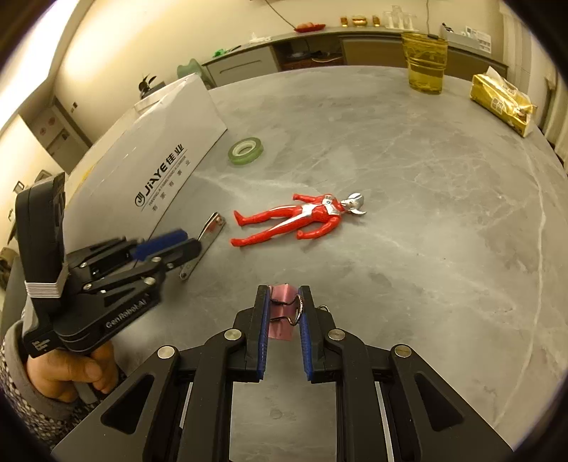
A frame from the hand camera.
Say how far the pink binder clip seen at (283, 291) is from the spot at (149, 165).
229 millimeters.
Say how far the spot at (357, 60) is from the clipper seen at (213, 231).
1475 millimeters.
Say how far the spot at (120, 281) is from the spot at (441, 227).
254 millimeters.
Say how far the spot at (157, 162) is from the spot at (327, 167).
210 millimeters.
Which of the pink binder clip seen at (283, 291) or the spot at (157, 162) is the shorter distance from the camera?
The pink binder clip seen at (283, 291).
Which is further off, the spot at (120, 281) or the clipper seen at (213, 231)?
The clipper seen at (213, 231).
